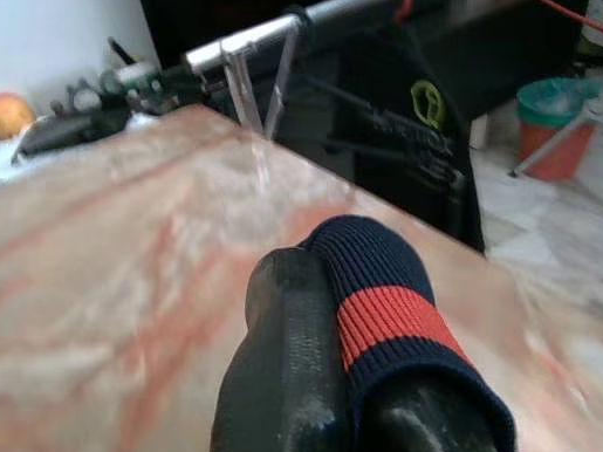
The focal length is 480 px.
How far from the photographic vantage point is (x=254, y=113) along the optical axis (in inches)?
22.98

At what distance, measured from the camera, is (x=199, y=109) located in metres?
0.640

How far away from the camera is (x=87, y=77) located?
113.4 centimetres

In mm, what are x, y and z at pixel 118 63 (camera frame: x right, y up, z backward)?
(-441, 391, -1151)

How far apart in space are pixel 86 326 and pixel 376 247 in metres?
0.319

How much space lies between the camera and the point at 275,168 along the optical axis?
18.90 inches

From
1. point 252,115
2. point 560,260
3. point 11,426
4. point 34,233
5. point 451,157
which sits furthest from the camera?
point 560,260

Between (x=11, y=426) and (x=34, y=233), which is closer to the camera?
(x=11, y=426)

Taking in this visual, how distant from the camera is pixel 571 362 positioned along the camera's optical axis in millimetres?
262

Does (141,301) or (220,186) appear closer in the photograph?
(141,301)

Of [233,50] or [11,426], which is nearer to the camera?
[11,426]

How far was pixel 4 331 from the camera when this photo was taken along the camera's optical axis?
35.1cm

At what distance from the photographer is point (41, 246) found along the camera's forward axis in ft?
1.425

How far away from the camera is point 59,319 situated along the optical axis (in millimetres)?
353

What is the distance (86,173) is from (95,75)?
718 mm

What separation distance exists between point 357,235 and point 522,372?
0.735 feet

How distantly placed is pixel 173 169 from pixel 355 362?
0.480 metres

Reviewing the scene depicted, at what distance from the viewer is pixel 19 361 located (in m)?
0.324

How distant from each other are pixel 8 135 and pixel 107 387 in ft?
2.987

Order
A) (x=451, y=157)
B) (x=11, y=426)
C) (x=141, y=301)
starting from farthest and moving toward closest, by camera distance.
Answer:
(x=451, y=157) → (x=141, y=301) → (x=11, y=426)

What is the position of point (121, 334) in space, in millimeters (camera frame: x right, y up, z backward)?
(-127, -76, -330)

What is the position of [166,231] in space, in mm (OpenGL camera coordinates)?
(-120, -5, -422)

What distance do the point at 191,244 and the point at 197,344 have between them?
0.364 feet
